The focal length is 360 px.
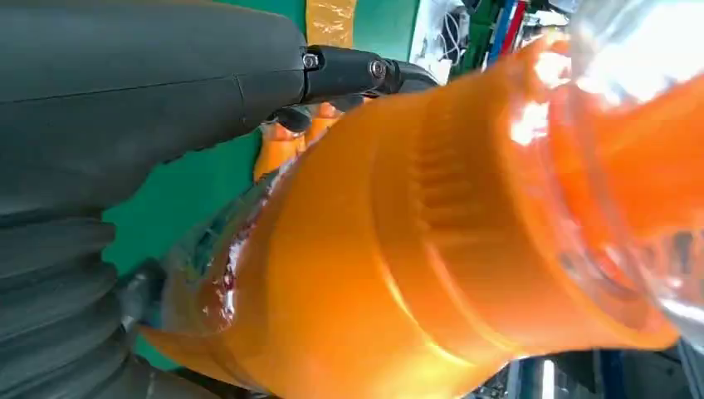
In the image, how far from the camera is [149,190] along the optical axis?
29.0 cm

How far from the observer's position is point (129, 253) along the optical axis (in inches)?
11.26

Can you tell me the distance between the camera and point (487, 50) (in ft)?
6.97
